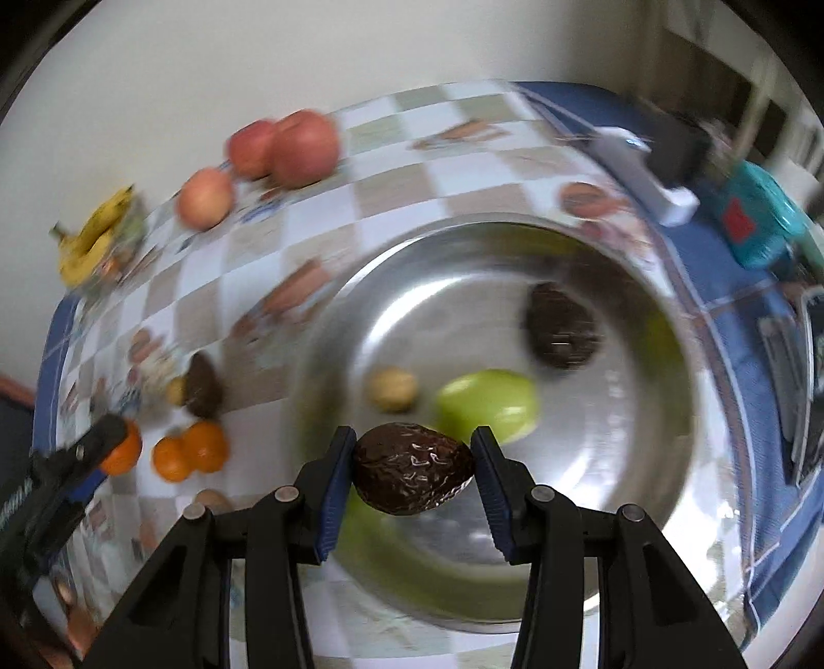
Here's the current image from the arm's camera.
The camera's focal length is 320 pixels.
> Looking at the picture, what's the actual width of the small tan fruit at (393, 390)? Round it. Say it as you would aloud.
three centimetres
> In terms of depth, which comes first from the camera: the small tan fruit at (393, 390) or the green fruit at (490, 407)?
the green fruit
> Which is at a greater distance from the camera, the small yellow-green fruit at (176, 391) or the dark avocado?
the small yellow-green fruit
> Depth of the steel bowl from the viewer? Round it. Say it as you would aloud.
twelve centimetres
